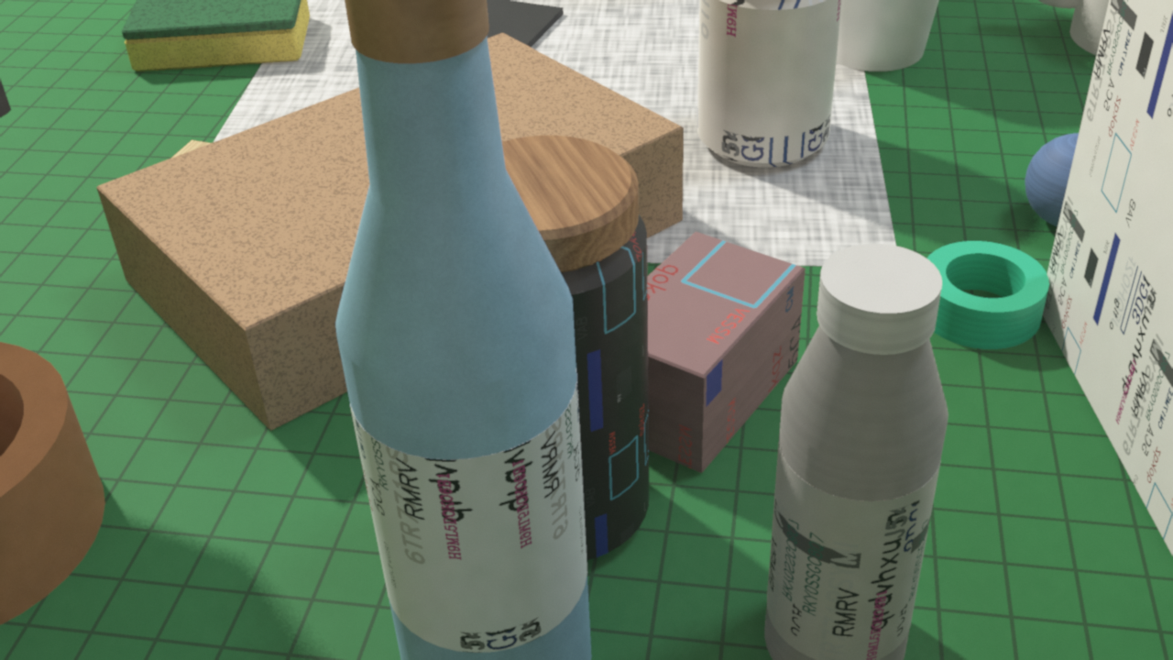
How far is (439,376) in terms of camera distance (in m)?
0.301

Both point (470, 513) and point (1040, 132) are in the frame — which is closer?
point (470, 513)

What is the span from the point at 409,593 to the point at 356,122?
11.41 inches

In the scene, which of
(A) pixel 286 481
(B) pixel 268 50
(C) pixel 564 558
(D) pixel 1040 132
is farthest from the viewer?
(B) pixel 268 50

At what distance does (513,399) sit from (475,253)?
3.9 centimetres

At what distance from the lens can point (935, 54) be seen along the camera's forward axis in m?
0.730

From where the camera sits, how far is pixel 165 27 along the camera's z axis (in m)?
0.734

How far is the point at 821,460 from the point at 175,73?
1.764ft

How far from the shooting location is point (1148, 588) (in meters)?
0.422

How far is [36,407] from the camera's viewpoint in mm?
441

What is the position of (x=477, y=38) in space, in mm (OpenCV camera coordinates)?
(-23, -62, 272)

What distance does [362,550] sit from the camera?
448 mm

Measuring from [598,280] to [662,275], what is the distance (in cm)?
12.6

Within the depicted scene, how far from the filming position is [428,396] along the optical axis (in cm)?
30.4

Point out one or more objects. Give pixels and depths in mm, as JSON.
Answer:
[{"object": "box", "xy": [716, 343], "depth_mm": 457}]

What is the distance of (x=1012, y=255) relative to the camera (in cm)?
54.1

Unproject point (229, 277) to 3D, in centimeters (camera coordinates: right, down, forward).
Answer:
(-13.7, -2.0, 49.3)

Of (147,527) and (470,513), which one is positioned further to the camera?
(147,527)
